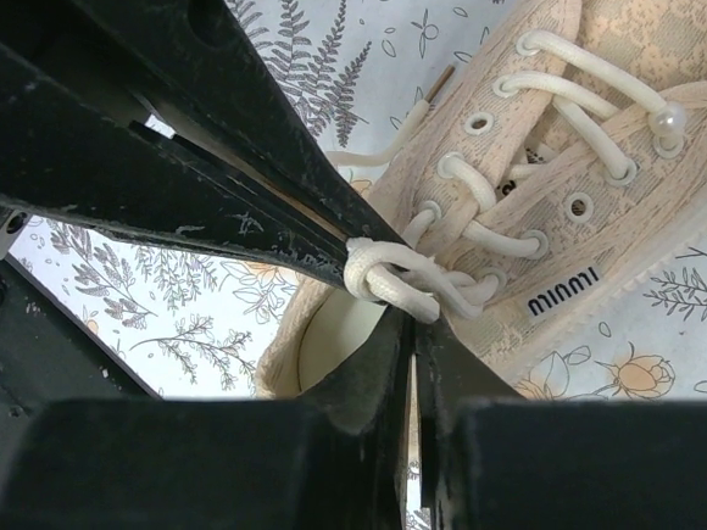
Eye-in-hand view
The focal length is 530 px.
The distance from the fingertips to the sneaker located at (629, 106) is 0.08 m.
